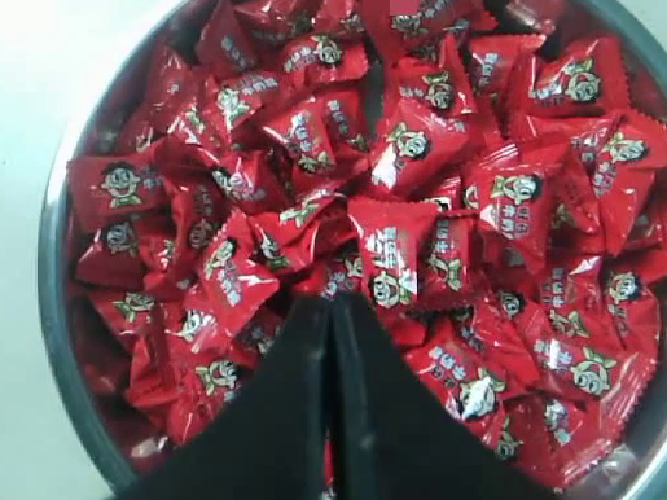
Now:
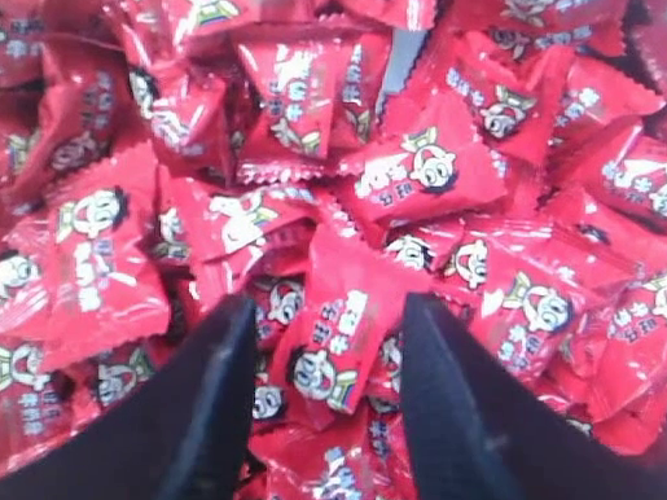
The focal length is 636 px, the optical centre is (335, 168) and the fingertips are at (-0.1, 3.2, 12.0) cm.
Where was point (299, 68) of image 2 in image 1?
[297, 120]
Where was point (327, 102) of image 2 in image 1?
[321, 132]
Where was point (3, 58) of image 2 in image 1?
[143, 191]
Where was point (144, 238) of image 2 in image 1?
[252, 254]
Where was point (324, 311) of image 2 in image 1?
[372, 247]
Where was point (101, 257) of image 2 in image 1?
[231, 272]
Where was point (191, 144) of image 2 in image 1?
[256, 190]
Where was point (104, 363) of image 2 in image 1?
[253, 328]
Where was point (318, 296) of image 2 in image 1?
[366, 241]
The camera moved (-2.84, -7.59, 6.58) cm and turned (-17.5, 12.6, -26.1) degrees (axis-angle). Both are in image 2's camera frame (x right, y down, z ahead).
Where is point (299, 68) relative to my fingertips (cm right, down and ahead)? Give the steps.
Match in image 1: (297, 120)
Lens distortion: small
Corrected for the turn = (297, 120) rotated by (17.5, -12.6, 26.1) degrees = (223, -133)
Parallax in y = -133 − 68 = -201 px
Pixels from centre = -133 − 168 = -301 px
Depth = (focal length × move down − pixels from centre × move ahead) / parallax = (636 × (-7.59) − (-301) × 6.58) / (-201) = (-4827.24 − (-1980.58)) / (-201) = -2846.66 / (-201) = 14.2 cm
Right of the camera = (x − centre x) × depth / focal length = (299 − 335) × 14.2 / 636 = -0.8 cm
Down from the camera = (y − centre y) × depth / focal length = (68 − 168) × 14.2 / 636 = -2.2 cm
From the fingertips = (right, down, depth) − fingertips = (-0.8, -2.2, 14.2) − (-0.1, 3.2, 12.0) = (-0.7, -5.4, 2.2) cm
Would the fingertips close on that exact spot? no
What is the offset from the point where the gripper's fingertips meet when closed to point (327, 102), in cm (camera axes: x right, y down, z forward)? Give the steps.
Match in image 1: (321, 132)
Lens distortion: small
Corrected for the turn = (321, 132) rotated by (17.5, -12.6, 26.1) degrees = (242, -107)
Parallax in y = -107 − 102 = -209 px
Pixels from centre = -107 − 168 = -275 px
Depth = (focal length × move down − pixels from centre × move ahead) / parallax = (636 × (-7.59) − (-275) × 6.58) / (-209) = (-4827.24 − (-1809.5)) / (-209) = -3017.74 / (-209) = 14.4 cm
Right of the camera = (x − centre x) × depth / focal length = (327 − 335) × 14.4 / 636 = -0.2 cm
Down from the camera = (y − centre y) × depth / focal length = (102 − 168) × 14.4 / 636 = -1.5 cm
From the fingertips = (right, down, depth) − fingertips = (-0.2, -1.5, 14.4) − (-0.1, 3.2, 12.0) = (-0.1, -4.7, 2.4) cm
Would the fingertips close on that exact spot? no
